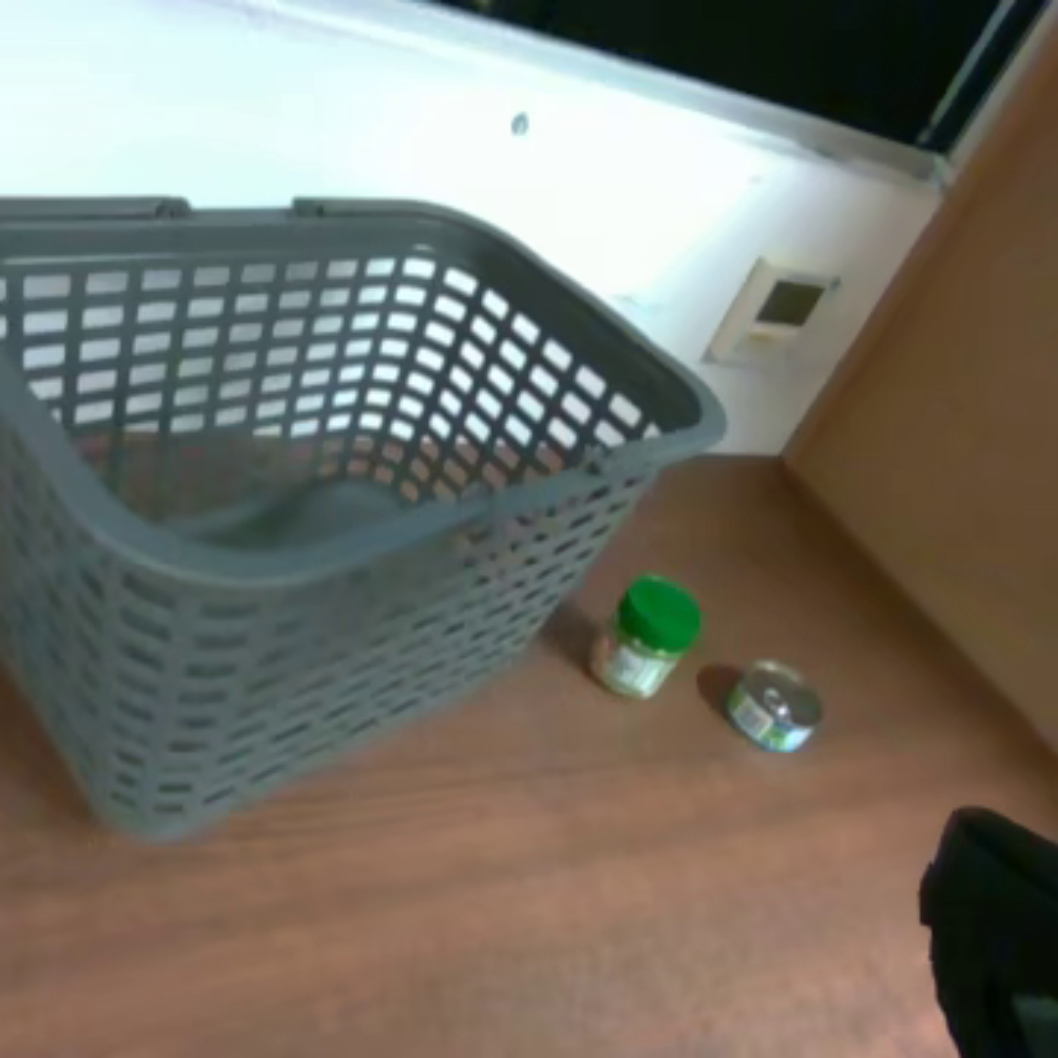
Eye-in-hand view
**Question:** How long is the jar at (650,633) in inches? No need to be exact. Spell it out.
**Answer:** four inches

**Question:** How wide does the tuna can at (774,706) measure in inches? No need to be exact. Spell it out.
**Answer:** three inches

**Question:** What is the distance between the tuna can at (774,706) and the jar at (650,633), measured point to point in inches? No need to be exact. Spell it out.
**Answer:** six inches

